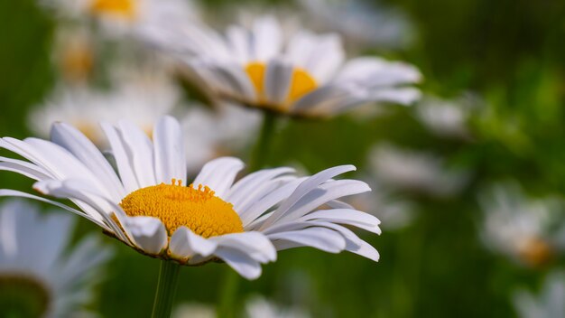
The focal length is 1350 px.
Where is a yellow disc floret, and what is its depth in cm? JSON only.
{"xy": [184, 209], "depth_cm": 17.9}
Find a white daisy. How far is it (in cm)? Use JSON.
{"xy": [288, 68], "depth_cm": 24.5}
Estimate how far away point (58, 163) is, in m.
0.180
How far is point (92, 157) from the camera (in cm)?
18.8
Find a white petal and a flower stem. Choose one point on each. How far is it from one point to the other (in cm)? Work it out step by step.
White petal: at (307, 190), depth ≈ 17.5 cm
Flower stem: at (263, 142), depth ≈ 24.7 cm
Difference in the image plane ≈ 1.0 cm
Depth difference = 24.7 - 17.5 = 7.2 cm
Straight-line distance = sqrt(difference in the image plane^2 + depth difference^2) = sqrt(1.0^2 + 7.2^2) = 7.3 cm
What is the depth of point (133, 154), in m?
0.197
